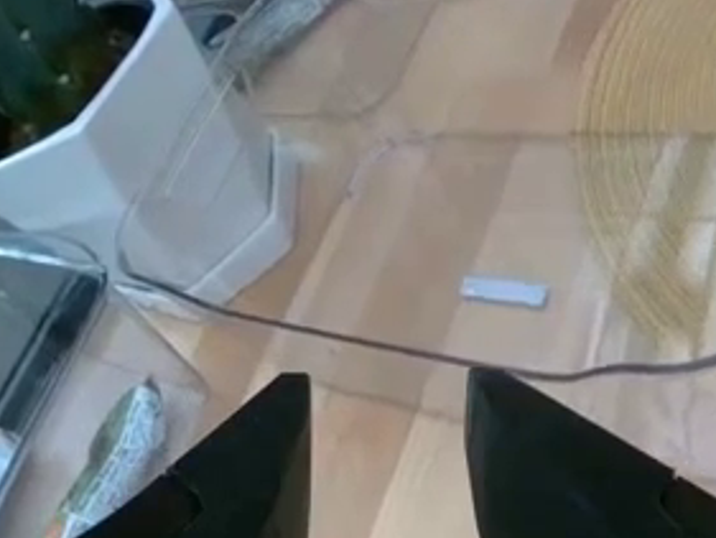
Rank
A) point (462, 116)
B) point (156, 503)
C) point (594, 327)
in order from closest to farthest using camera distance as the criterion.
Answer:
point (156, 503) → point (594, 327) → point (462, 116)

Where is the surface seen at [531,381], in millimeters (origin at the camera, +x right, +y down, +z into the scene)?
(70, 46, 347)

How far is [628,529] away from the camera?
0.07 m

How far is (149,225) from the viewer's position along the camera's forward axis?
0.39 meters

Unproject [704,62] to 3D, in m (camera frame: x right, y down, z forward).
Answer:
(0.160, -0.096, 0.396)

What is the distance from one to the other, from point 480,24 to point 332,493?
282mm

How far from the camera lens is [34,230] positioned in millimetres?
399

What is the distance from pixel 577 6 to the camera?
1.499 feet

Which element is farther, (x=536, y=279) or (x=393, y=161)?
(x=393, y=161)

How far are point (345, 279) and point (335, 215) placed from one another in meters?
0.04

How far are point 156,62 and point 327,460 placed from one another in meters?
0.19

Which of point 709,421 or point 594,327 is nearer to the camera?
point 709,421

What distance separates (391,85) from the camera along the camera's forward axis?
0.49 metres

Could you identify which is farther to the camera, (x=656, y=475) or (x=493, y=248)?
(x=493, y=248)

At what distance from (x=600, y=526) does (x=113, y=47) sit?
369 mm

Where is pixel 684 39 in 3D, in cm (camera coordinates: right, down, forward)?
(15.5, -11.0, 40.8)

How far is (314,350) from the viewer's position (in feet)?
1.33

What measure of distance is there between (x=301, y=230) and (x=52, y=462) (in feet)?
0.61

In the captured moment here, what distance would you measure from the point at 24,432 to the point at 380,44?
31.5 centimetres

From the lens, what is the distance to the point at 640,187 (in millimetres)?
374

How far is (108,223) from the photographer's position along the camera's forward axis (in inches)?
15.24

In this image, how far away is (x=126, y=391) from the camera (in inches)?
16.46

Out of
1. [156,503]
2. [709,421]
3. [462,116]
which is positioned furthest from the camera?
[462,116]
